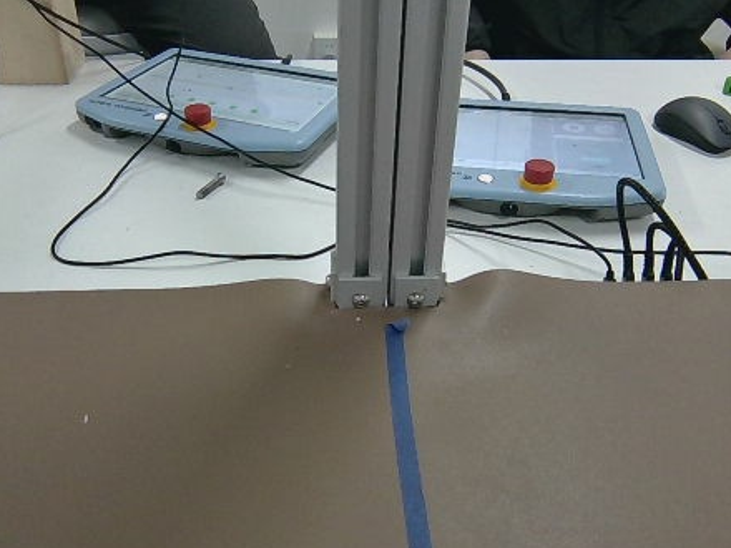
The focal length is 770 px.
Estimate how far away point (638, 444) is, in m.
0.385
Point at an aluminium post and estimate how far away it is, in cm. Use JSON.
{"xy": [387, 92], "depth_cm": 38.1}
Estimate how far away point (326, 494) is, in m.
0.355
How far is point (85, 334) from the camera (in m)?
0.442
